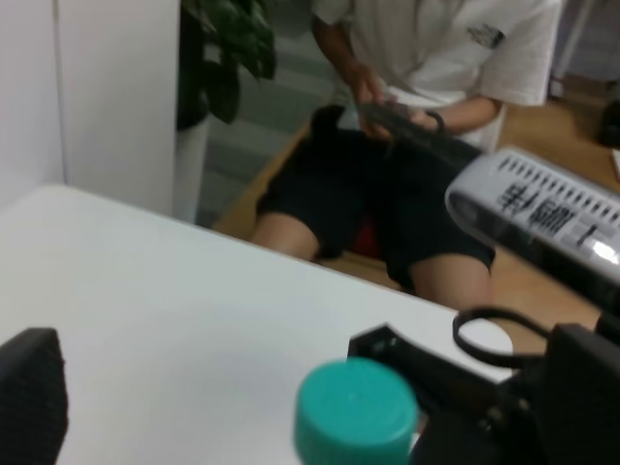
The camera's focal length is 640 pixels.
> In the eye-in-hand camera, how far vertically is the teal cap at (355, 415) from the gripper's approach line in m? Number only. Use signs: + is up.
-0.022
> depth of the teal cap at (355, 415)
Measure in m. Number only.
0.144
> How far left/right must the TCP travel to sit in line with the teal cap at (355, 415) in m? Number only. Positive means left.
-0.012
